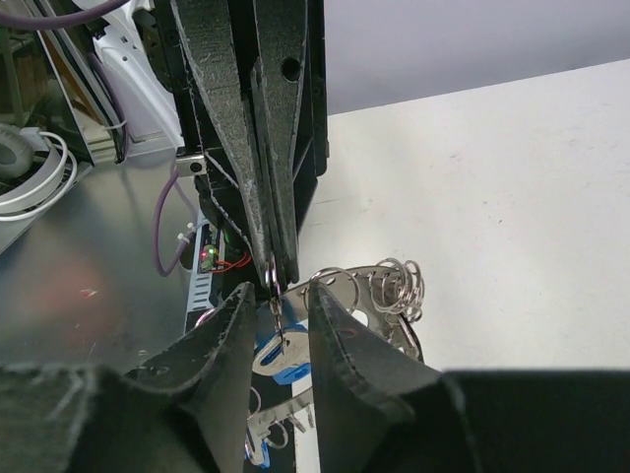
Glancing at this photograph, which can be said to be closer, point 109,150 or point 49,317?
point 49,317

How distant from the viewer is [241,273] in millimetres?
546

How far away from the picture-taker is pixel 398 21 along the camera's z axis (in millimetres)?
698

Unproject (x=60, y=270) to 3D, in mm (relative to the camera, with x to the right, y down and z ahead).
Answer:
(-374, 50, 595)

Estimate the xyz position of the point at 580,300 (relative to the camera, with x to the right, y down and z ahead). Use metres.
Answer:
(0.274, 0.066, 0.458)

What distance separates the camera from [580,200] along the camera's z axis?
54.4 centimetres

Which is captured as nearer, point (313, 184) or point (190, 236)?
point (313, 184)

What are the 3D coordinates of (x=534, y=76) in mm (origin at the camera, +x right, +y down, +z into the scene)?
(394, -289, 795)

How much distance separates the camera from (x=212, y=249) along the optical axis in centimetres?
58.1

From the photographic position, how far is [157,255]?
1.903 ft

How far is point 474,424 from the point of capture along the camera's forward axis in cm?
3.1

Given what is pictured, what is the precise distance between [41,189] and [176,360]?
695 mm

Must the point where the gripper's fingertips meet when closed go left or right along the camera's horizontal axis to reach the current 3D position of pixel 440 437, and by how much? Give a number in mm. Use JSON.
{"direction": "right", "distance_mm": 21}

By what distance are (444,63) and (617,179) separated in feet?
1.128

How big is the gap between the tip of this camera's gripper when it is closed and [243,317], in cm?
3.8

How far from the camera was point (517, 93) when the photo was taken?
2.319ft

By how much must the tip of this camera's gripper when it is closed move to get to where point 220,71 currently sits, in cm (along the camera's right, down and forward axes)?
(-2.6, -8.4, 1.6)

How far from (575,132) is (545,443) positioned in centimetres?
71.0

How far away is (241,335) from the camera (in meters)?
0.094

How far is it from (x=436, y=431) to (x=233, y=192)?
0.176 m

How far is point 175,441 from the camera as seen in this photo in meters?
0.047

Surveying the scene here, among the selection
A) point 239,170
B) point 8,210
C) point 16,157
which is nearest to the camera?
point 239,170

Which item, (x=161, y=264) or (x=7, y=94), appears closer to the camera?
(x=161, y=264)

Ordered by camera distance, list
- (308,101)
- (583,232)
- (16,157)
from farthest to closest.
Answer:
(16,157), (583,232), (308,101)

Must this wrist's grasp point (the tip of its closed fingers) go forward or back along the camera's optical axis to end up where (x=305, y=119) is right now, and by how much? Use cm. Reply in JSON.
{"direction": "forward", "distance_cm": 5.1}

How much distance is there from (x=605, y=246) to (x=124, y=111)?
2.465 ft

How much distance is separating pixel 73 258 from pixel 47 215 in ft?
0.450
